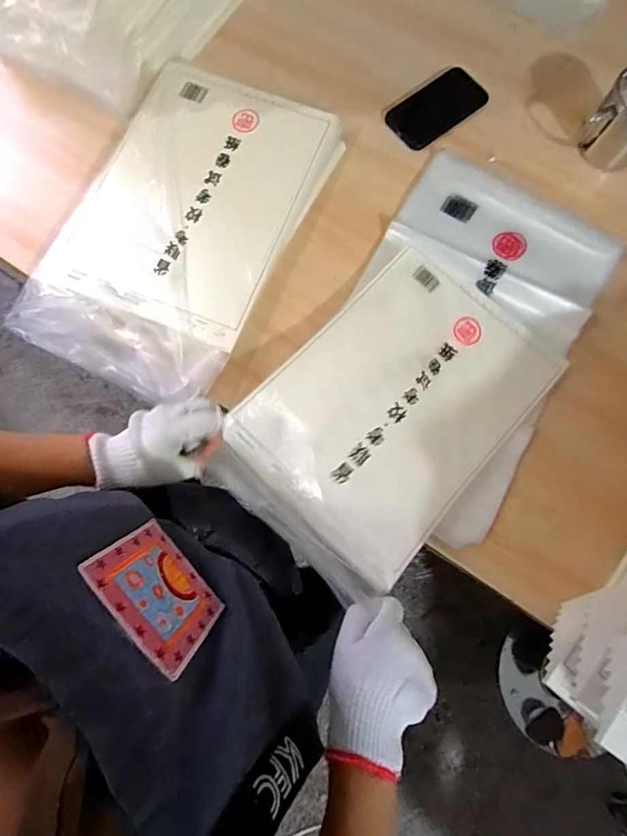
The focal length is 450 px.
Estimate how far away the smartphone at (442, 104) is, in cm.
66.7
